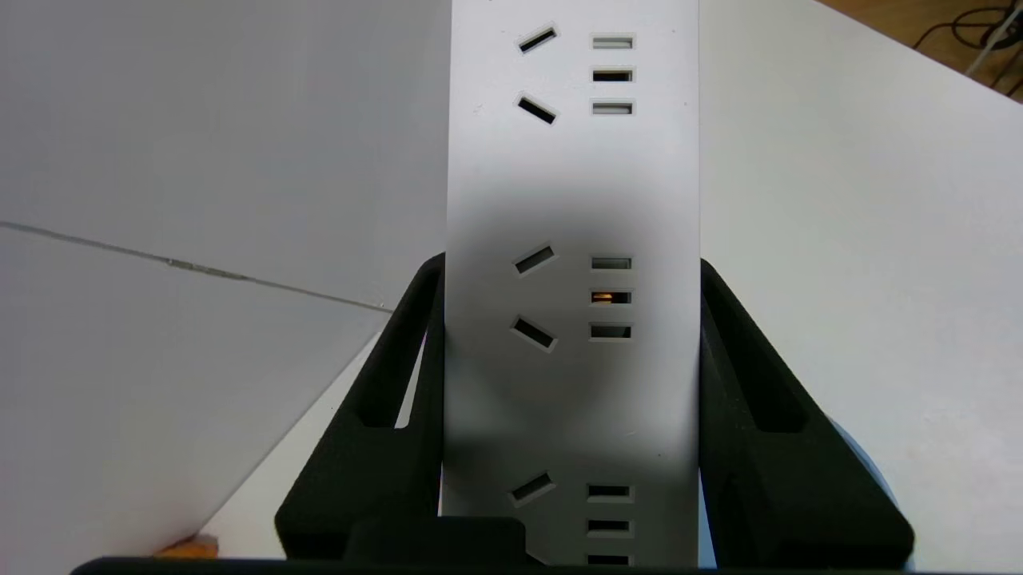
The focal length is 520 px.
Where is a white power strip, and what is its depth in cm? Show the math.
Location: (573, 148)
Edge pixels: (446, 280), (699, 283)
Span in the image = √((699 − 446)² + (283 − 280)²) = 253 px
Actual span ≈ 5.3 cm
Depth = focal length × actual span ÷ span in the image = 520 × 5.3 ÷ 253 = 10.9 cm
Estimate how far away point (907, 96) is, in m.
0.346
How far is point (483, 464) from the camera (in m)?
0.107
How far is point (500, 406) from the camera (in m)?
0.108
